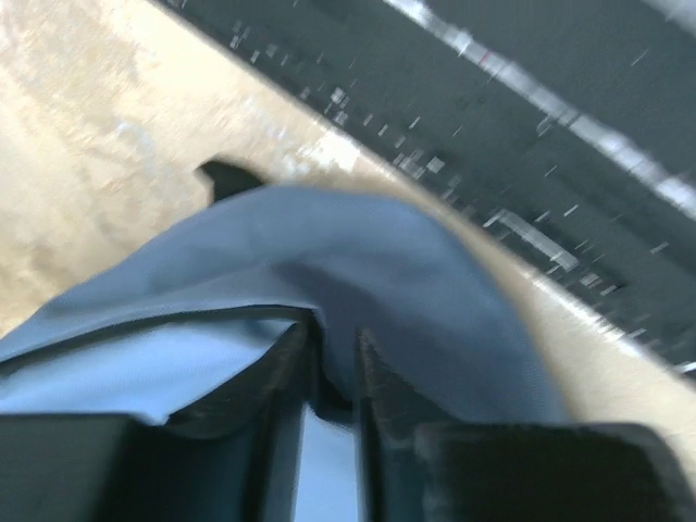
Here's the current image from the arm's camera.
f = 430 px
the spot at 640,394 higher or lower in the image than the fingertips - lower
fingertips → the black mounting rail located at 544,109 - 135 mm
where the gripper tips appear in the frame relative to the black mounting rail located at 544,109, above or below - below
